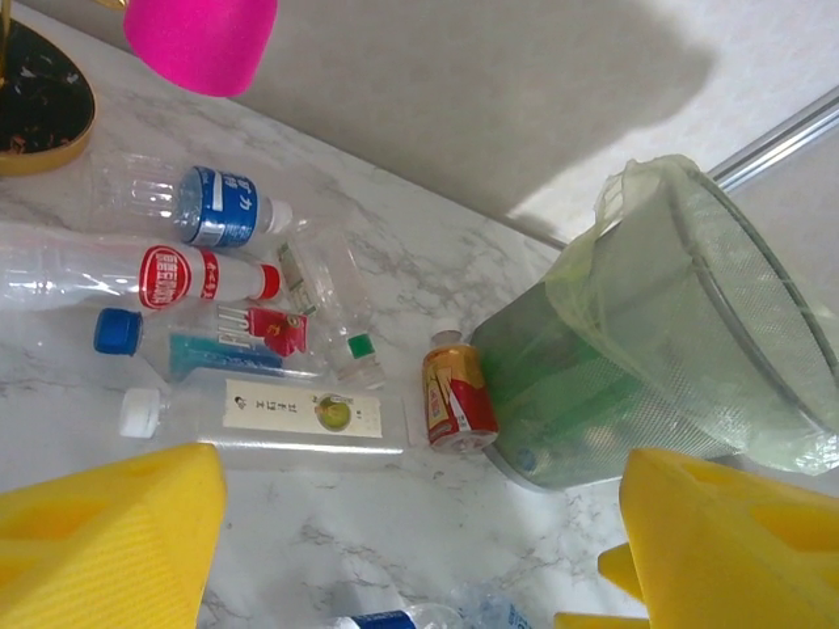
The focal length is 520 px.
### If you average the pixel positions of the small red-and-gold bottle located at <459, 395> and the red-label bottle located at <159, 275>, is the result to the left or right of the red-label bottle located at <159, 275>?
Right.

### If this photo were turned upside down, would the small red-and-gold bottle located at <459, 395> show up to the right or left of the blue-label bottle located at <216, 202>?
Left.

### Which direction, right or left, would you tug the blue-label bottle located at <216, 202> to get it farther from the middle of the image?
Left.

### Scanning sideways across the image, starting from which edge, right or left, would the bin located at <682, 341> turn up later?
Left.

